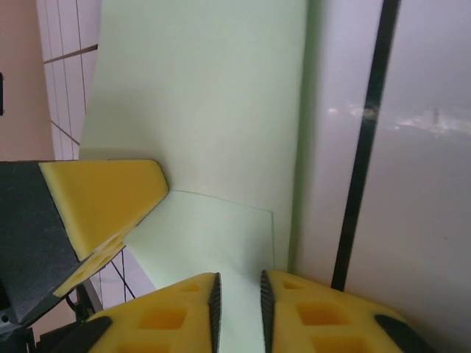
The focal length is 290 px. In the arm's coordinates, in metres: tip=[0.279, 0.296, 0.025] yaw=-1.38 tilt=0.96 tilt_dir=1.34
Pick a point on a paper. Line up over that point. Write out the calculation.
Paper: at (195, 234)
Going straight down, the gripper lands at: (270, 275)
Gap right in the picture ≈ -0.050 m
Gap up in the picture ≈ 0.004 m
Picture right, in the arm's axes = (cos(yaw), sin(yaw)) = (cos(-1.38), sin(-1.38)) = (0.190, -0.982)
Picture up, in the arm's axes = (-sin(yaw), cos(yaw)) = (0.982, 0.190)
Move = gap right × picture right + gap up × picture up = -0.050 × (0.190, -0.982) + 0.004 × (0.982, 0.190) = (-0.006, 0.050) m
Target = tip + move = (0.279, 0.296) + (-0.006, 0.050) = (0.273, 0.346) m
Distance to move = √((-0.006)² + 0.050²) = 0.050 m
Lined up already (within 0.02 m)? 0.050 ≥ 0.02, so no
